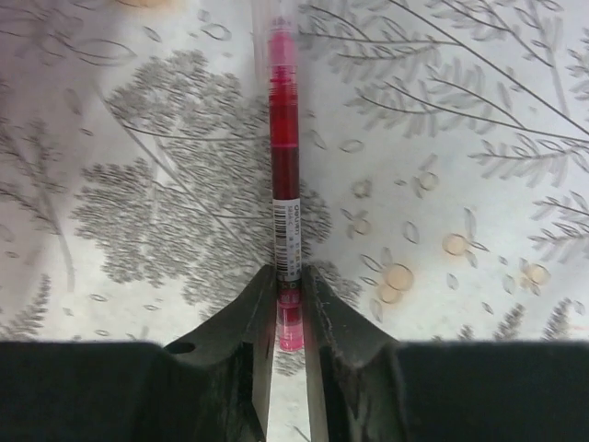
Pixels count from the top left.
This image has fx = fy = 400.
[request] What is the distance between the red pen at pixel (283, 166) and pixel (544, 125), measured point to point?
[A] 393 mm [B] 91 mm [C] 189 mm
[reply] [B] 91 mm
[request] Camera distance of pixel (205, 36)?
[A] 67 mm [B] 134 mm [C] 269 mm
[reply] [B] 134 mm
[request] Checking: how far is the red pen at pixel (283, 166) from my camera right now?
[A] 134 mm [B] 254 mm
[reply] [A] 134 mm
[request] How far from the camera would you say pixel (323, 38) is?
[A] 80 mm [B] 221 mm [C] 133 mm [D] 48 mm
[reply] [C] 133 mm
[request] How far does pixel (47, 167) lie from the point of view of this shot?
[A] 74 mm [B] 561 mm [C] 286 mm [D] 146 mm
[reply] [D] 146 mm
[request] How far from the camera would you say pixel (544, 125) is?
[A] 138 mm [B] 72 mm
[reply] [A] 138 mm
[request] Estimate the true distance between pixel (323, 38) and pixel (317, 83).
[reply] 14 mm.
